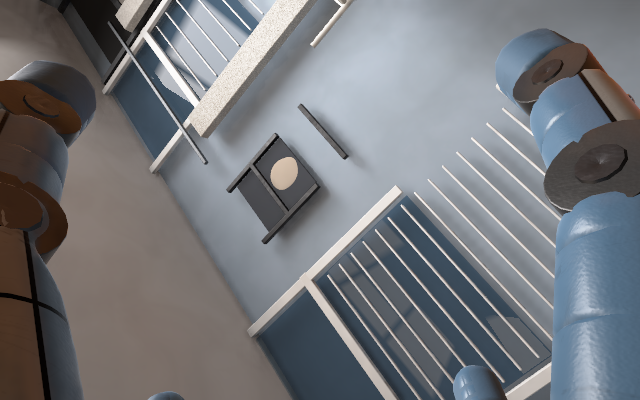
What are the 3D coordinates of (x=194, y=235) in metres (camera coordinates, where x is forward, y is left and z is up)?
(2.588, 0.787, -0.223)

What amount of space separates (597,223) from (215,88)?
2557 millimetres

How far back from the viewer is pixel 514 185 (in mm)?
1769

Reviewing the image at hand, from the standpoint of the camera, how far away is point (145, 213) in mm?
2405

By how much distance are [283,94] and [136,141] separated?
48.39 inches

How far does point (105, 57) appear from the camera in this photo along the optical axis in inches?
128.04

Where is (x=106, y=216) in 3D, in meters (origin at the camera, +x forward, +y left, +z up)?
(2.159, 1.118, -0.086)

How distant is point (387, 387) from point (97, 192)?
5.909 feet

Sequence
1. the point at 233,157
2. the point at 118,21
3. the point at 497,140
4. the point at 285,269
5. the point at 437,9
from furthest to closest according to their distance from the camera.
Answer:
the point at 118,21
the point at 233,157
the point at 285,269
the point at 437,9
the point at 497,140

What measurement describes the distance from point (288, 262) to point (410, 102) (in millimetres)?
1060

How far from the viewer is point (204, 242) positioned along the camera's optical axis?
2.584m

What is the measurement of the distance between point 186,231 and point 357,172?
1.160 metres

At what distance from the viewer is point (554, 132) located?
0.245 ft

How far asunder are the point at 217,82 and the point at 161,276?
115.0 cm

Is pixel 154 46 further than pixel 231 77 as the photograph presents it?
Yes

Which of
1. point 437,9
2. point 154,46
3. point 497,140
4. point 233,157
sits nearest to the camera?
point 497,140

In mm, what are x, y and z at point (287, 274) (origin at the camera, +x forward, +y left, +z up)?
(2273, 179, -411)

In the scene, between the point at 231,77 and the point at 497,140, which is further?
the point at 231,77

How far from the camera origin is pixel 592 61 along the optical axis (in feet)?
0.267

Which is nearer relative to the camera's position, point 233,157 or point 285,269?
point 285,269

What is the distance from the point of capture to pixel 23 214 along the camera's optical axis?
6.0 cm

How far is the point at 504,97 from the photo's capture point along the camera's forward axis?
5.969 feet

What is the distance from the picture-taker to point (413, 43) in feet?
6.703
